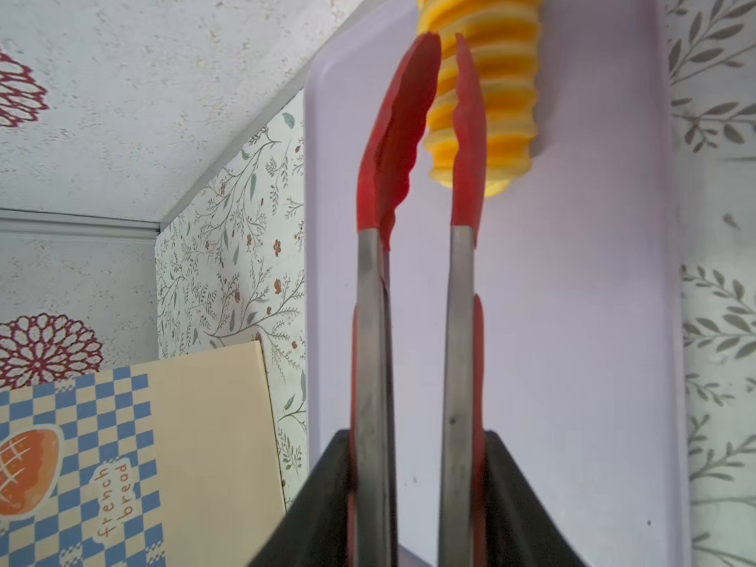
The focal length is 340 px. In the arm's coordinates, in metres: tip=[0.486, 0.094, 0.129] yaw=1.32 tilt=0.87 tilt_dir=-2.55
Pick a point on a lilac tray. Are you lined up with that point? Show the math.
Lilac tray: at (576, 248)
Spot straight below the gripper: (550, 373)
Gap right in the picture ≈ 0.015 m
Gap up in the picture ≈ 0.061 m
Picture right, in the arm's axes = (cos(yaw), sin(yaw)) = (cos(1.32), sin(1.32)) = (0.248, 0.969)
Picture up, in the arm's axes = (-sin(yaw), cos(yaw)) = (-0.969, 0.248)
Move = gap right · picture right + gap up · picture up = 0.015 · (0.248, 0.969) + 0.061 · (-0.969, 0.248) = (-0.055, 0.030) m
New position = tip + move = (0.486, 0.094) + (-0.055, 0.030) = (0.431, 0.124) m
Distance to move = √((-0.055)² + 0.030²) = 0.063 m
Lined up (within 0.02 m)? 0.063 ≥ 0.02, so no
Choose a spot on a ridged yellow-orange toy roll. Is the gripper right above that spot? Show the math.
Ridged yellow-orange toy roll: at (482, 2)
Spot straight below the gripper: (550, 373)
Gap right in the picture ≈ -0.008 m
Gap up in the picture ≈ 0.166 m
Picture right, in the arm's axes = (cos(yaw), sin(yaw)) = (cos(1.32), sin(1.32)) = (0.248, 0.969)
Picture up, in the arm's axes = (-sin(yaw), cos(yaw)) = (-0.969, 0.248)
Move = gap right · picture right + gap up · picture up = -0.008 · (0.248, 0.969) + 0.166 · (-0.969, 0.248) = (-0.163, 0.033) m
New position = tip + move = (0.486, 0.094) + (-0.163, 0.033) = (0.323, 0.127) m
Distance to move = √((-0.163)² + 0.033²) = 0.166 m
Lined up (within 0.02 m)? 0.166 ≥ 0.02, so no
